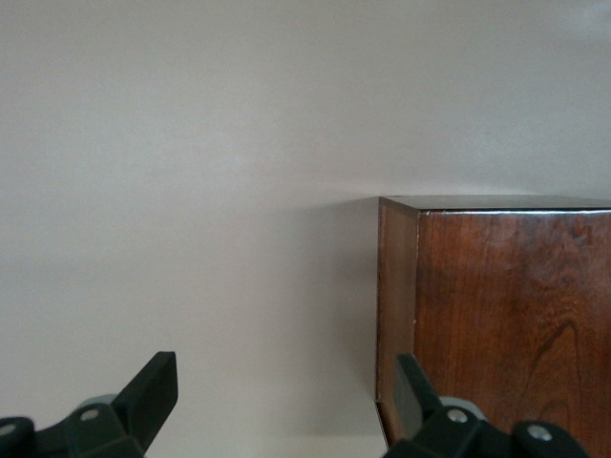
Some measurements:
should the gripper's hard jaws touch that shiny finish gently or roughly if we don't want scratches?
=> gently
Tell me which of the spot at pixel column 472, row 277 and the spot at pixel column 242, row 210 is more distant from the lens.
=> spot at pixel column 242, row 210
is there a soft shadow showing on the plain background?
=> yes, there is
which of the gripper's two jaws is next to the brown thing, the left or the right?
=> the right jaw is next to the brown wooden box.
